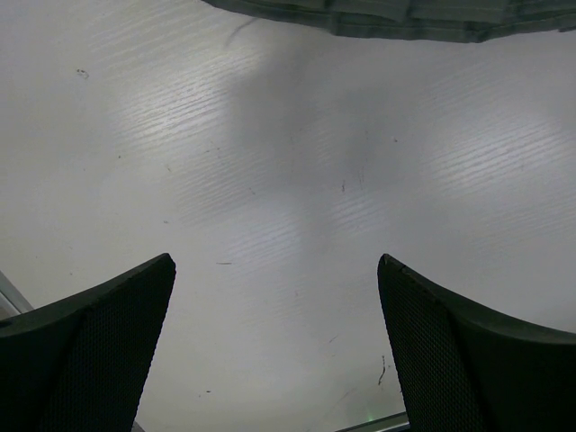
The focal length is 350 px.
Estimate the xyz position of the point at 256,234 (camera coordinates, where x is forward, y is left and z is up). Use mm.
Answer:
(284, 25, -12)

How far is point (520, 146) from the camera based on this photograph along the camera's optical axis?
0.258 metres

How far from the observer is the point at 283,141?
25.4 cm

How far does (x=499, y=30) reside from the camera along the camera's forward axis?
0.224 metres

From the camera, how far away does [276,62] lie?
0.760 ft

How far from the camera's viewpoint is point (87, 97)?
0.237m

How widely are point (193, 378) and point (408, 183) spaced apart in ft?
0.903

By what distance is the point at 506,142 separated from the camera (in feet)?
0.843

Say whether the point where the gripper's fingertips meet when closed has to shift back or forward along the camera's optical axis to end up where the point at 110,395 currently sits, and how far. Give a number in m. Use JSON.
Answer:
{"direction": "back", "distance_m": 0.054}

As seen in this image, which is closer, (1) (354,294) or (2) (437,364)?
(2) (437,364)

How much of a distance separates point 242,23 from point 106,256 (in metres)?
0.207

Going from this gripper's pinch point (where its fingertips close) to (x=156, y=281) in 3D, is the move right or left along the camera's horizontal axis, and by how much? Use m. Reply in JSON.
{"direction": "left", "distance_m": 0.042}

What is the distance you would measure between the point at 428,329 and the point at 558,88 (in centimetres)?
24.3

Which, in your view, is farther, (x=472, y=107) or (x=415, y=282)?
(x=472, y=107)

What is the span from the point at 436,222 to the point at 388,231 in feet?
0.129

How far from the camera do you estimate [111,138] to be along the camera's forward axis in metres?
0.249

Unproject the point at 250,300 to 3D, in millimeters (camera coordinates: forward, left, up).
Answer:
(311, 33, -71)

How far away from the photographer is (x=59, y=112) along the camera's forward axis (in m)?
0.241

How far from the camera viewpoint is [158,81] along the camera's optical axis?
0.769 ft

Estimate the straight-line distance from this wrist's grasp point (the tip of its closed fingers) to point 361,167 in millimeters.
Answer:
140

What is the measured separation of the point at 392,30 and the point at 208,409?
1.256 feet

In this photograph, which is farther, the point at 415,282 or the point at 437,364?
the point at 415,282

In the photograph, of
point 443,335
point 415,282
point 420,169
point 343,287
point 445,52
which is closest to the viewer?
point 443,335

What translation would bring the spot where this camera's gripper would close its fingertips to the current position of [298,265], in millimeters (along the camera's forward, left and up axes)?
(148, -15, -22)

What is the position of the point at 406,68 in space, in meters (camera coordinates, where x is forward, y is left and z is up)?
(0.235, -0.079, 0.101)

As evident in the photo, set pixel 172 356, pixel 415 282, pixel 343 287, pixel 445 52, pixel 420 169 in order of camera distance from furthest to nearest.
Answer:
pixel 172 356 → pixel 343 287 → pixel 420 169 → pixel 445 52 → pixel 415 282

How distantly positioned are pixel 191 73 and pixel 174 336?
0.229 metres
